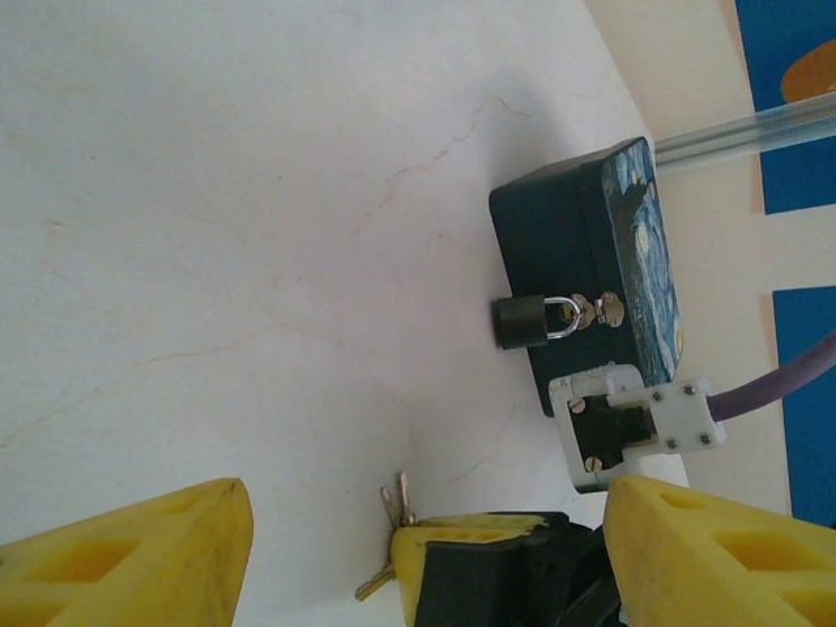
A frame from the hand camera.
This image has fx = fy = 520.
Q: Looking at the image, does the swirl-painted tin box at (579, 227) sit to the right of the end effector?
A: Yep.
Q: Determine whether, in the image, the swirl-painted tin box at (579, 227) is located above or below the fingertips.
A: Above.
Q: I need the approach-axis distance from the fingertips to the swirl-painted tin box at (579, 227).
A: 22.4 cm.
